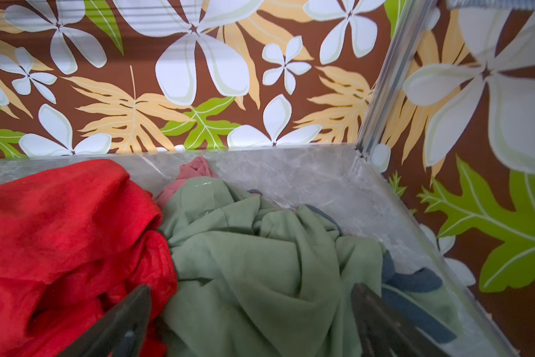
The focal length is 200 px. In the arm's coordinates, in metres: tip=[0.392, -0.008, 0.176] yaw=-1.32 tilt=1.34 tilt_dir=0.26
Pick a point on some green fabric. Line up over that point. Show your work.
Green fabric: at (268, 268)
Where the gripper would land: (251, 347)
Error right in the picture: about 0.015 m
Error up in the picture: about 0.048 m
Picture right, in the arm's axes = (cos(yaw), sin(yaw)) = (cos(-1.32), sin(-1.32)) = (0.248, -0.969)
Picture up, in the arm's axes = (-sin(yaw), cos(yaw)) = (0.969, 0.248)
Move = error right * picture right + error up * picture up = 0.015 * (0.248, -0.969) + 0.048 * (0.969, 0.248) = (0.050, -0.003) m
Goal = tip + move = (0.392, -0.008) + (0.050, -0.003) = (0.442, -0.011) m
Length of the move = sqrt(0.050^2 + (-0.003)^2) = 0.050 m
Lined up before the move (within 0.02 m)? 0.050 >= 0.02, so no
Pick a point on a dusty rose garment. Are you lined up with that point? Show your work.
Dusty rose garment: at (200, 169)
Where the gripper would land: (251, 347)
Error right in the picture: about -0.095 m
Error up in the picture: about 0.269 m
Picture right, in the arm's axes = (cos(yaw), sin(yaw)) = (cos(-1.32), sin(-1.32)) = (0.248, -0.969)
Picture up, in the arm's axes = (-sin(yaw), cos(yaw)) = (0.969, 0.248)
Move = error right * picture right + error up * picture up = -0.095 * (0.248, -0.969) + 0.269 * (0.969, 0.248) = (0.237, 0.159) m
Goal = tip + move = (0.392, -0.008) + (0.237, 0.159) = (0.629, 0.151) m
Length of the move = sqrt(0.237^2 + 0.159^2) = 0.285 m
Lined up (within 0.02 m)? 0.285 >= 0.02, so no
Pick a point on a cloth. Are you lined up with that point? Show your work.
Cloth: at (62, 243)
Where the gripper would land: (251, 347)
Error right in the picture: about -0.127 m
Error up in the picture: about 0.040 m
Picture right, in the arm's axes = (cos(yaw), sin(yaw)) = (cos(-1.32), sin(-1.32)) = (0.248, -0.969)
Picture up, in the arm's axes = (-sin(yaw), cos(yaw)) = (0.969, 0.248)
Move = error right * picture right + error up * picture up = -0.127 * (0.248, -0.969) + 0.040 * (0.969, 0.248) = (0.007, 0.133) m
Goal = tip + move = (0.392, -0.008) + (0.007, 0.133) = (0.399, 0.125) m
Length of the move = sqrt(0.007^2 + 0.133^2) = 0.133 m
Lined up (within 0.02 m)? 0.133 >= 0.02, so no
